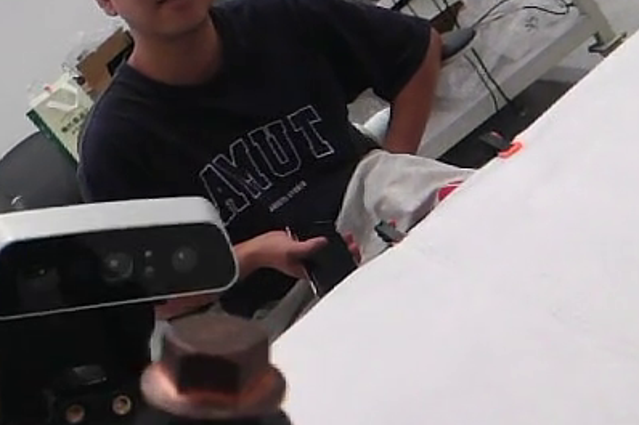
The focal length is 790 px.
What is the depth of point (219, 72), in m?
1.143
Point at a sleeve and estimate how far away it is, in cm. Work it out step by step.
Location: (373, 44)
Edge pixels: (340, 77), (360, 1)
Size in the image = sqrt((360 - 340)**2 + (77 - 1)**2) = 79 px
Physical size ~ 11.8 cm
Distance = focal length * physical size / size in the image = 790 * 11.8 / 79 = 118.0 cm
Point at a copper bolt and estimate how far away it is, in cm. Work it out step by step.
Location: (215, 372)
Edge pixels: (213, 313), (213, 419)
Size in the image = 419 - 313 = 106 px
Physical size ~ 1.5 cm
Distance = focal length * physical size / size in the image = 790 * 1.5 / 106 = 11.2 cm
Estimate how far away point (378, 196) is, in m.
1.165
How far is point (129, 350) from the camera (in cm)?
22.3
